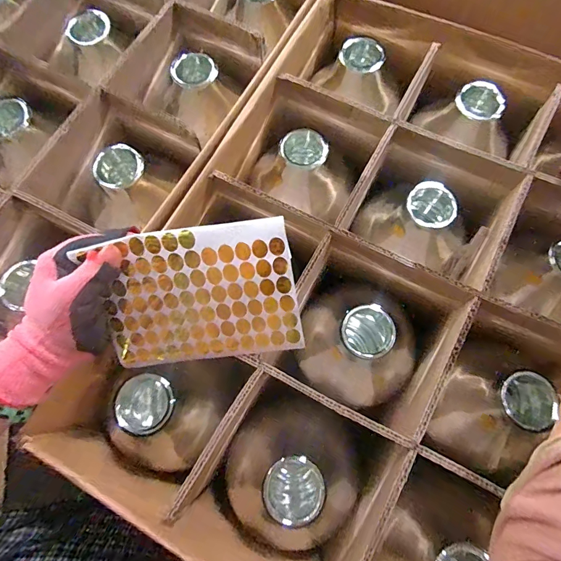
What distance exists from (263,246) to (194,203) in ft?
0.45

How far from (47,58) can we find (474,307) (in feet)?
1.96

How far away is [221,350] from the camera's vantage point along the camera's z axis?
1.080 ft

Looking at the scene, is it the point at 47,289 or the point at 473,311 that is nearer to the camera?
the point at 47,289

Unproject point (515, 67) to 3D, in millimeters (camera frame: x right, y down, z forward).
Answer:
(284, -257, 449)

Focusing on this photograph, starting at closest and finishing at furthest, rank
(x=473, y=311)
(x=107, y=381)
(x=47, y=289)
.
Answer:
(x=47, y=289) → (x=473, y=311) → (x=107, y=381)

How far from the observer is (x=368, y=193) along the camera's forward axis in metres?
0.45

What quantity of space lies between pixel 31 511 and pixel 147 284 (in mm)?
314

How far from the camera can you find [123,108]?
466mm

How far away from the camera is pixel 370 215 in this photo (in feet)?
1.45

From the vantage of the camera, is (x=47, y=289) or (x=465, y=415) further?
(x=465, y=415)

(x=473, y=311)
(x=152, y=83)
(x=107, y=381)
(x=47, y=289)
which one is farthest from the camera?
(x=152, y=83)

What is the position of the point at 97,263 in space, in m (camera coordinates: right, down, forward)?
(-0.131, -0.012, 0.278)

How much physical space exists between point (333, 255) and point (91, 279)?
24.3cm

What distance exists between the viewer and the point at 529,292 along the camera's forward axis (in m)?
0.39

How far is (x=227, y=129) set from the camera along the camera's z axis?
0.40 meters

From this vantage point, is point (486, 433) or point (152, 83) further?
point (152, 83)

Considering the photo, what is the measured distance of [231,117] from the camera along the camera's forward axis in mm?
403

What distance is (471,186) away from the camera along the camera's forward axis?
413 mm

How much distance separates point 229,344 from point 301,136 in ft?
0.76

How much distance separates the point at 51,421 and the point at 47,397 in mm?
29

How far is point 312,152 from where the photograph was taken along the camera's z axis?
403mm

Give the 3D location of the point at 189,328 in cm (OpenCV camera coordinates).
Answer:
(-7.5, 4.0, 31.8)
